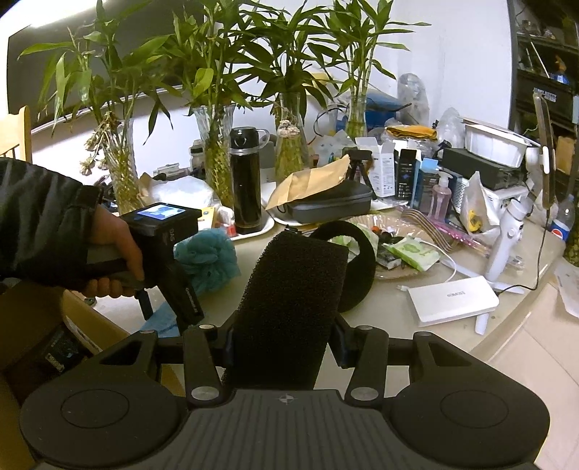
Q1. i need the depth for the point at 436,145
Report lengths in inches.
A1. about 31.8 inches

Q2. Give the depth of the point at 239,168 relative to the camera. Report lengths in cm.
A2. about 54.5 centimeters

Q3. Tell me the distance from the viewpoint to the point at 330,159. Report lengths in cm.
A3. about 77.0 centimeters

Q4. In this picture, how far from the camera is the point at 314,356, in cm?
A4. about 10.5 centimeters

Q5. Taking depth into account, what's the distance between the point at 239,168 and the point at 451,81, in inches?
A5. about 50.8 inches

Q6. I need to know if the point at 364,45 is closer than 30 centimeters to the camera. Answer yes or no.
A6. no

